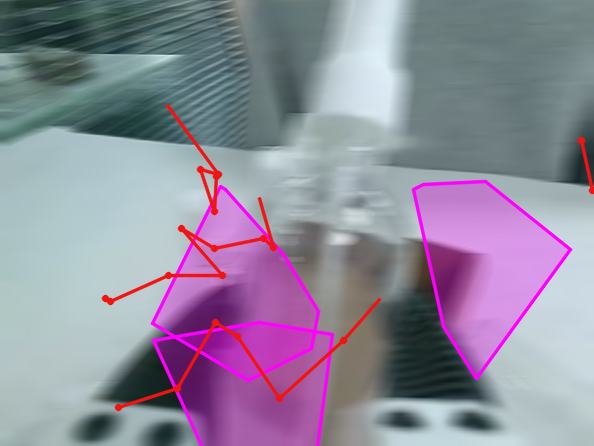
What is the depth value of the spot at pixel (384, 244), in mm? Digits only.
101

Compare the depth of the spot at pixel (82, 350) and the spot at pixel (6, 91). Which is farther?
spot at pixel (6, 91)

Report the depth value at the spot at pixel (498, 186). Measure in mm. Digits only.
476

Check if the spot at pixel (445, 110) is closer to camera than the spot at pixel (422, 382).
No.

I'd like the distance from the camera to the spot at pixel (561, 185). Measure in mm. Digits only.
468

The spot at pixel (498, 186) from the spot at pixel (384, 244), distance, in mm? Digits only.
428

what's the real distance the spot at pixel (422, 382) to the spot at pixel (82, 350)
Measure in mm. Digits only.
326

